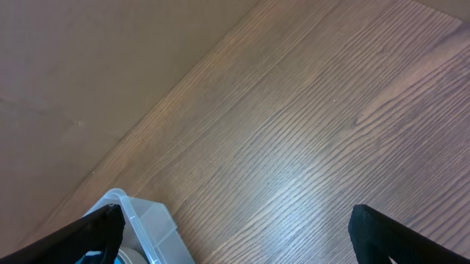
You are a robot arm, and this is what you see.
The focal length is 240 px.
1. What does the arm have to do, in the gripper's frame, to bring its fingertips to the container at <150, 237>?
left by 13.4 cm / down by 24.5 cm / forward by 20.5 cm
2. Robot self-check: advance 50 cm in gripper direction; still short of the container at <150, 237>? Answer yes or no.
no
